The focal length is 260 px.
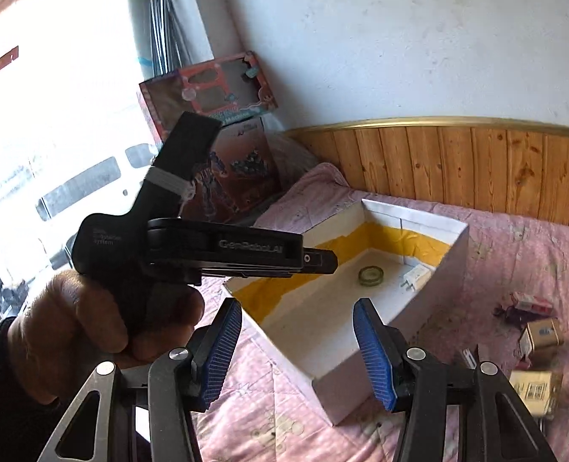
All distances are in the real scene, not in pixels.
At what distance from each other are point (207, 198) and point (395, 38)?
0.757 meters

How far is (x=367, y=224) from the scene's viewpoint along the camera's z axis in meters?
0.499

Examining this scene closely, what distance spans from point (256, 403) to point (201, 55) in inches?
48.35

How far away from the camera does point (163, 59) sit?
0.957m

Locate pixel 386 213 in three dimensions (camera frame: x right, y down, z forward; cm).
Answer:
(18.2, -3.2, 44.1)

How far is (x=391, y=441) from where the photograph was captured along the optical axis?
0.199m

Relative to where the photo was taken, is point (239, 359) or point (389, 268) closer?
point (239, 359)

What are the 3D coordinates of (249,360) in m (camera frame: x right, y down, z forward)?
(-0.057, 0.204, 0.374)

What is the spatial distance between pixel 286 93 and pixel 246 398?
3.126 feet

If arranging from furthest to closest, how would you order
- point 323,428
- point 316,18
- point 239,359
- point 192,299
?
point 316,18 → point 239,359 → point 323,428 → point 192,299

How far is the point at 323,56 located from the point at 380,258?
629mm

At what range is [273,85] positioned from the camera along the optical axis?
916mm

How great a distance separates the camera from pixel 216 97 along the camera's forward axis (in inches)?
33.08

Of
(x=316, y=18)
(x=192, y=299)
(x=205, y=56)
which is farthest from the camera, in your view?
(x=205, y=56)

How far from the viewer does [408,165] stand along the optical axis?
651mm

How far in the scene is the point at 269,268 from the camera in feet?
0.463

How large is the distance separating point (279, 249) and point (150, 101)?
2.844ft

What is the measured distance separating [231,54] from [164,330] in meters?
1.114

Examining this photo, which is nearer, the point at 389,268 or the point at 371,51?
the point at 389,268

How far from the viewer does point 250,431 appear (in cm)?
26.0

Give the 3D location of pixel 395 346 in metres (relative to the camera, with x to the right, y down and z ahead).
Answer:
(0.039, 0.041, 0.079)

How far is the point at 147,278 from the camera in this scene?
0.127m

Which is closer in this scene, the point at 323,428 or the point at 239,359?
the point at 323,428
